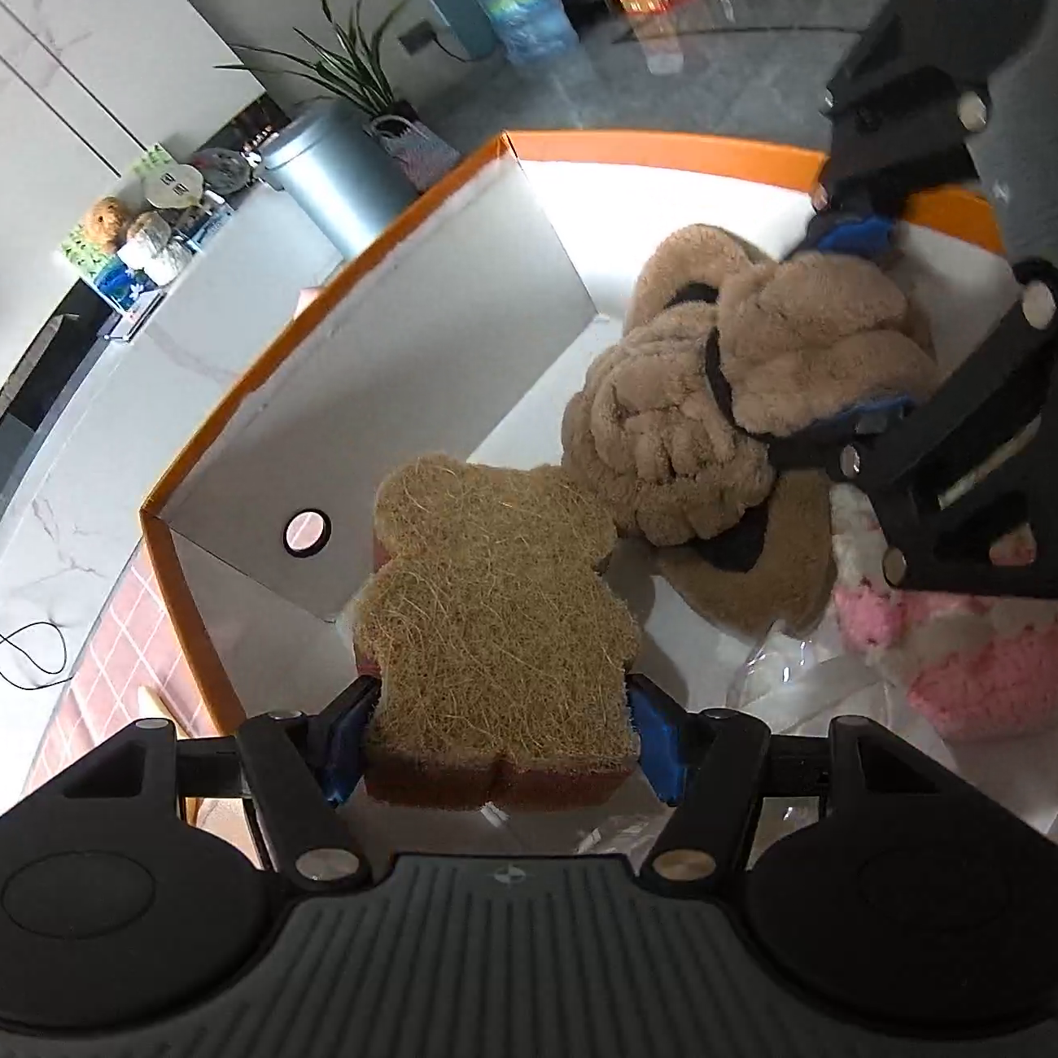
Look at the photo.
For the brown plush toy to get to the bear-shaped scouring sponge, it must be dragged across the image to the left.
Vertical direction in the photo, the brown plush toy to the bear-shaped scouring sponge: down.
